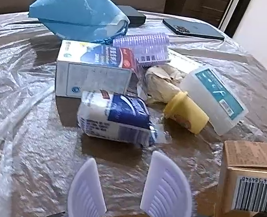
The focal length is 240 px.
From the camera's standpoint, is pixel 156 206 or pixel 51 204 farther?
pixel 51 204

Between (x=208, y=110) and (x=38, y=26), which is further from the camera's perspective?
(x=38, y=26)

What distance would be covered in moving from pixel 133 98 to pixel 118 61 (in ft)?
0.12

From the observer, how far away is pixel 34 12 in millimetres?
251

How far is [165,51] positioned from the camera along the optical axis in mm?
275

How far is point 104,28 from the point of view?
28.8cm

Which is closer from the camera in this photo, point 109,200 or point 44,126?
point 109,200

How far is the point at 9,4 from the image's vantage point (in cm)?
115.0

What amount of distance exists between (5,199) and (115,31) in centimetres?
21.6

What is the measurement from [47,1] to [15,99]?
0.428ft

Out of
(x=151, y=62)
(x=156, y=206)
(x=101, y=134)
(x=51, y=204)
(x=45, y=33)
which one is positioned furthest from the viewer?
(x=45, y=33)

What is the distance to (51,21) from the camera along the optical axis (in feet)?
0.89

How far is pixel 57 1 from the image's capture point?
26.6 centimetres

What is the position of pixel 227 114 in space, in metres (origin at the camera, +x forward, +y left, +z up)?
(0.235, -0.095, -0.004)

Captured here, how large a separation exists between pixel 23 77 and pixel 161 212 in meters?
0.20

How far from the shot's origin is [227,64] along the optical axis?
388 millimetres

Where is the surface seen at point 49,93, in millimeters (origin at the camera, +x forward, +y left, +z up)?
(229, 82, 16)

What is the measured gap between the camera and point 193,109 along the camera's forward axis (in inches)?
8.86

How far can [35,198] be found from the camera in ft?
0.49

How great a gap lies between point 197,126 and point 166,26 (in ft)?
0.91

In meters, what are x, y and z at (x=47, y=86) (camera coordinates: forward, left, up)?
(0.237, 0.087, 0.024)

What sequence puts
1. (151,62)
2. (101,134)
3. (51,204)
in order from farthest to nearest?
(151,62) > (101,134) > (51,204)
